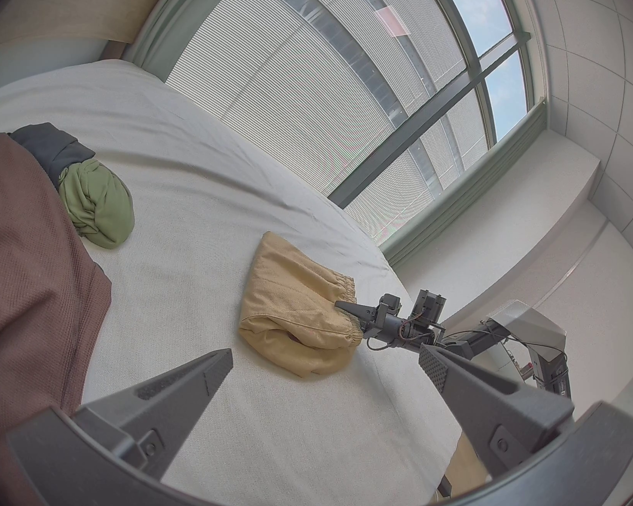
Q: Checking: how far is the point at [182, 100] from my camera right now in cm?
A: The camera is 63.6cm from the point at [182, 100].
Q: the point at [215, 345] further from lens than the point at [155, 338]
(Y/N)
A: Y
Q: How far away does the point at [266, 233] sit from the point where this was shot in cm?
A: The depth is 43.2cm.
Q: What's the depth to the point at [475, 306] in cm?
A: The point at [475, 306] sits about 165.6cm away.
Q: Which object has the greater depth, the point at [187, 168] or the point at [325, 175]?
A: The point at [325, 175] is deeper.
Q: If you measured straight from the point at [215, 345] to the point at [182, 100] with a ruler, what would you get in cm?
A: The distance is about 100.5cm.
Q: Estimate the true distance between the point at [325, 175] and the point at [155, 338]. (Unit: cm)
A: 139.6cm
Q: From the point at [475, 306], how far is the point at [187, 168] in cm?
A: Approximately 241.8cm.
